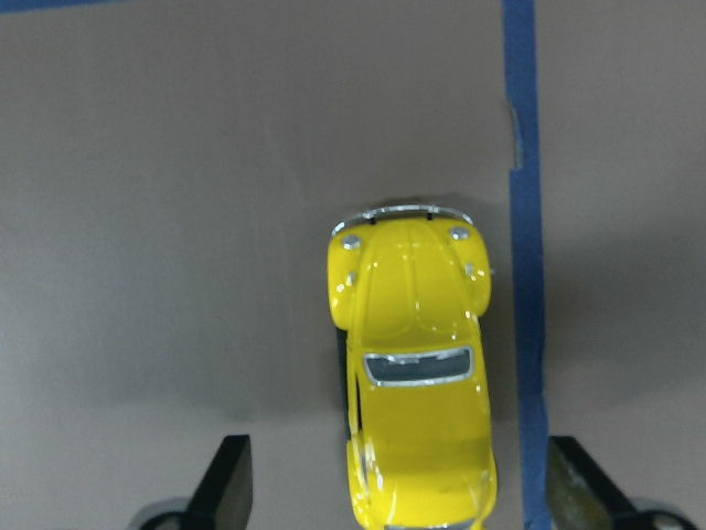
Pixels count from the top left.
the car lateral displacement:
0.2 centimetres right
